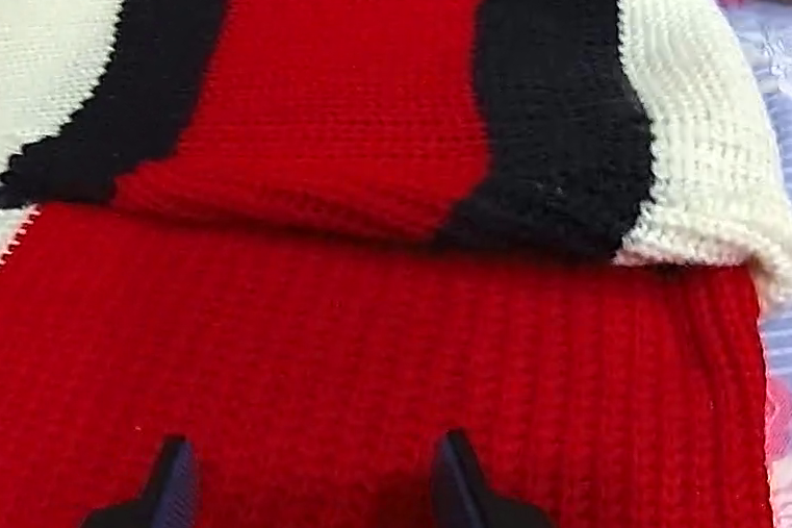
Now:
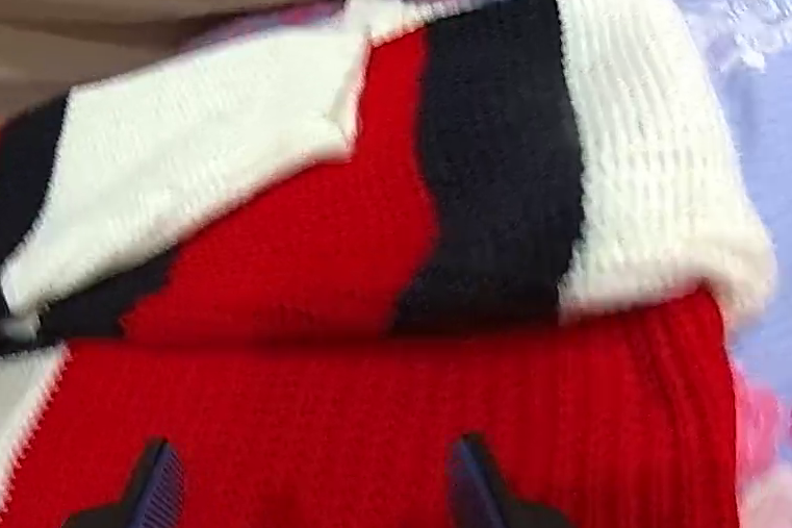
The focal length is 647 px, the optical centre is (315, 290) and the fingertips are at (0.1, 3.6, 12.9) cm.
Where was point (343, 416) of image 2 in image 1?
[371, 320]
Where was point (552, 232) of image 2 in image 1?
[615, 183]
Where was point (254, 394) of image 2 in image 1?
[264, 284]
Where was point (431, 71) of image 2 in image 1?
[490, 15]
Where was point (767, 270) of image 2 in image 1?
out of view
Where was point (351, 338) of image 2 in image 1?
[384, 242]
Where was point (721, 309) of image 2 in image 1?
[757, 293]
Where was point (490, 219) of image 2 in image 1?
[551, 158]
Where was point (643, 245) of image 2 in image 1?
[708, 216]
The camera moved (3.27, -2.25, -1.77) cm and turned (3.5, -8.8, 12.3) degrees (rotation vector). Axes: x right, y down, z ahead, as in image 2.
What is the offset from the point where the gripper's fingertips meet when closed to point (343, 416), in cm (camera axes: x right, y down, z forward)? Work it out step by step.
In image 1: (371, 320)
Lens distortion: small
With the camera's turn undone = (371, 320) rotated by (-3.5, 8.8, -12.3) degrees = (483, 337)
Parallax in x = 483 - 343 = 140 px
Pixels from centre = 483 - 315 = 168 px
Depth = (focal length × move right - pixels from centre × move ahead) / parallax = (647 × 3.27 - 168 × (-1.77)) / 140 = (2115.69 - (-297.36)) / 140 = 2413.05 / 140 = 17.2 cm
Right of the camera = (x - centre x) × depth / focal length = (343 - 315) × 17.2 / 647 = 0.7 cm
Down from the camera = (y - centre y) × depth / focal length = (416 - 290) × 17.2 / 647 = 3.3 cm
Offset = (right, down, depth) - fingertips = (0.7, 3.3, 17.2) - (0.1, 3.6, 12.9) = (0.6, -0.3, 4.3) cm
Between the fingers? no
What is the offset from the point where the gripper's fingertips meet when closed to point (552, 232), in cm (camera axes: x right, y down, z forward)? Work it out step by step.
In image 1: (615, 183)
Lens distortion: too large to triangulate
Estimated depth ≈ 16.1 cm
Right of the camera ≈ 6.2 cm
Down from the camera ≈ -1.5 cm
Offset = (right, down, depth) - fingertips = (6.2, -1.5, 16.1) - (0.1, 3.6, 12.9) = (6.1, -5.1, 3.2) cm
Between the fingers? no
